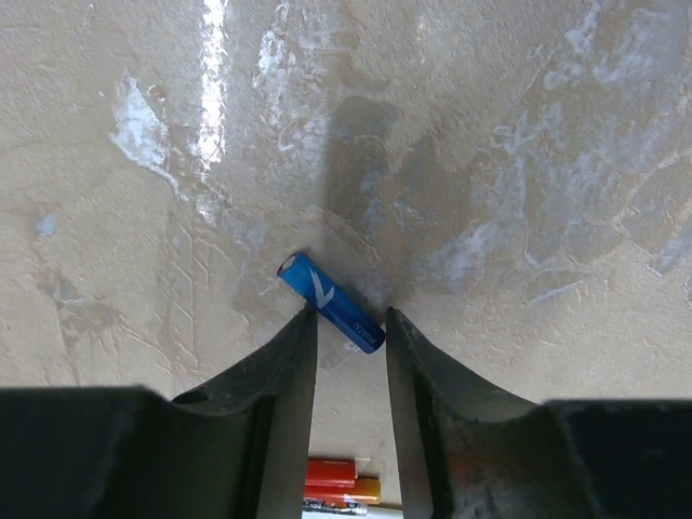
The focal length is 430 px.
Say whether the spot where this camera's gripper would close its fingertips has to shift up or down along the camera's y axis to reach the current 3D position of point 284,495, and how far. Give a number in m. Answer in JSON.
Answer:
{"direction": "down", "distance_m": 0.026}

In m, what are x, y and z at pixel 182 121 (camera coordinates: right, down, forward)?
(-0.048, -0.040, 0.117)

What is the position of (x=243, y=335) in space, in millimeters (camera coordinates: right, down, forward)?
(-40, 25, 155)

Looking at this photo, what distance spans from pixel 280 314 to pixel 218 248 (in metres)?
0.03

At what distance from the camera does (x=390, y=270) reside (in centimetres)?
14.1

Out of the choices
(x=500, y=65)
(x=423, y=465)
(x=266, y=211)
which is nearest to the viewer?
(x=423, y=465)

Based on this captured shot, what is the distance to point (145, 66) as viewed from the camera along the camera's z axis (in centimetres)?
11.0

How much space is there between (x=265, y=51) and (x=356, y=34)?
24mm

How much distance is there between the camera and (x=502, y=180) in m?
0.12

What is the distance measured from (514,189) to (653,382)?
0.11 metres

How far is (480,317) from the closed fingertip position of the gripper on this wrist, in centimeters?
4.6

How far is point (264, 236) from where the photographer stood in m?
0.14

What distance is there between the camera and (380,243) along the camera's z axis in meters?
0.14

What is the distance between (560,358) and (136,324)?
0.16 m

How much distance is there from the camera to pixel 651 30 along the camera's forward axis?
0.10 metres

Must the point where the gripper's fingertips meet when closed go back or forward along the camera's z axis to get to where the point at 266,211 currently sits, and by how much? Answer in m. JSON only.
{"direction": "back", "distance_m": 0.019}

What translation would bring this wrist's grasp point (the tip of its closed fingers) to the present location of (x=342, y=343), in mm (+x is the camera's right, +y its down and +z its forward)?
(-3, 11, 8)

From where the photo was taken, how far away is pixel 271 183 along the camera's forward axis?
12.6cm

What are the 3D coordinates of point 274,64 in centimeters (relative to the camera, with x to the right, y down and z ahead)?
(-2.1, -5.2, 11.0)

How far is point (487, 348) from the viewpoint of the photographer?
15.8 centimetres

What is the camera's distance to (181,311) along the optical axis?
15.0 centimetres

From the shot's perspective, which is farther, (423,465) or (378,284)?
(378,284)

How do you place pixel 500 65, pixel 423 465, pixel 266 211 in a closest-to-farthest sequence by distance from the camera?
pixel 423 465, pixel 500 65, pixel 266 211

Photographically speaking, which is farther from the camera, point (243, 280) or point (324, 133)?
point (243, 280)

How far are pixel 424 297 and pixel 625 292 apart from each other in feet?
0.23

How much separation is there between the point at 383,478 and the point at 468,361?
0.08m

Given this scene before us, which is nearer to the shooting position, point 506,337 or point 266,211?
point 266,211
